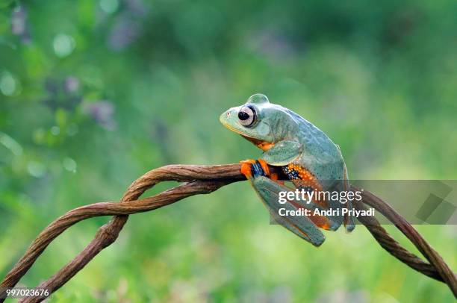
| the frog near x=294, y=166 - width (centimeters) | 2.8 |
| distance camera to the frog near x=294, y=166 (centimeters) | 30.7 |
